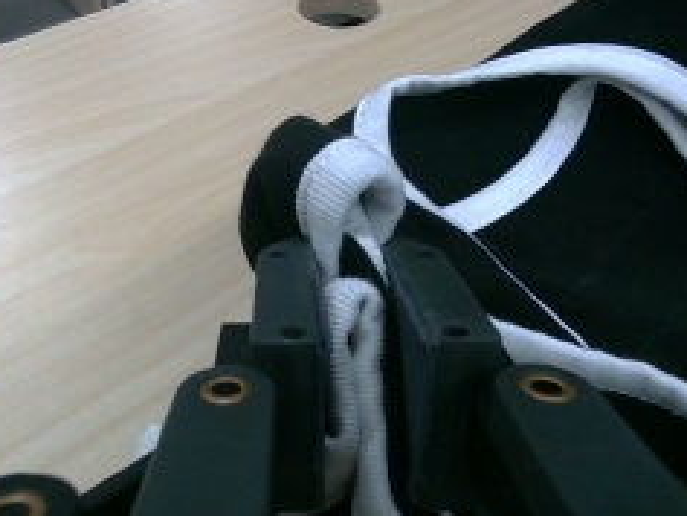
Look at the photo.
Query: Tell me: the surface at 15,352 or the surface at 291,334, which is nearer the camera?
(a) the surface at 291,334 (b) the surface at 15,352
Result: (a) the surface at 291,334
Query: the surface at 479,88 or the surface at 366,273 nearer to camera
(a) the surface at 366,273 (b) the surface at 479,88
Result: (a) the surface at 366,273
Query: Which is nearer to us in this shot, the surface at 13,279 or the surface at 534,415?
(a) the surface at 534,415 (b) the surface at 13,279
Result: (a) the surface at 534,415
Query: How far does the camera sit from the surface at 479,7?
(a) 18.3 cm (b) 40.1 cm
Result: (b) 40.1 cm
